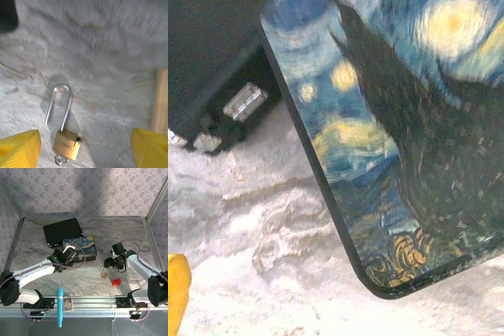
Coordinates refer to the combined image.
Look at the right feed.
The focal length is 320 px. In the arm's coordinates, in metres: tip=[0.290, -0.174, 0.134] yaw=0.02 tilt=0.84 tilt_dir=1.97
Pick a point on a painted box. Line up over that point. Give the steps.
Painted box: pixel (443, 117)
Spot straight below the gripper: (379, 264)
Offset right in the image ~ 0.030 m
Offset up in the image ~ 0.058 m
Image right, in the arm's axes = (cos(yaw), sin(yaw)) = (cos(0.02), sin(0.02)) = (1.000, 0.020)
Image up, in the arm's axes = (-sin(yaw), cos(yaw)) = (-0.020, 1.000)
Move = offset right * image right + offset up * image up = 0.030 * (1.000, 0.020) + 0.058 * (-0.020, 1.000) = (0.029, 0.059) m
New position = tip + move = (0.290, -0.174) + (0.029, 0.059) = (0.319, -0.115) m
Distance to move = sqrt(0.029**2 + 0.059**2) = 0.066 m
Lined up to begin with (within 0.02 m)? 0.066 >= 0.02, so no
